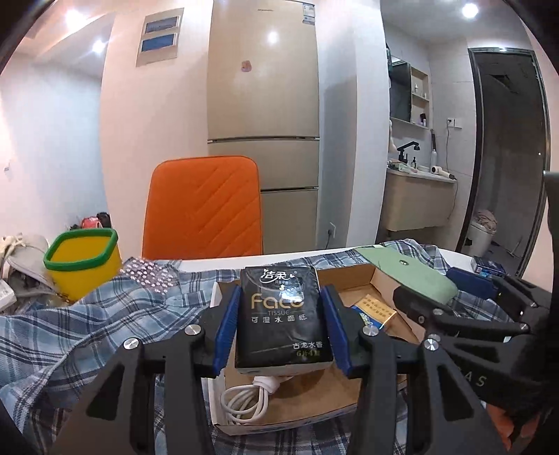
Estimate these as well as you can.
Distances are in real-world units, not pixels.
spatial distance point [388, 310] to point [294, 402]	16.0 centimetres.
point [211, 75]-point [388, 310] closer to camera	Point [388, 310].
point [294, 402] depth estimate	15.3 centimetres.
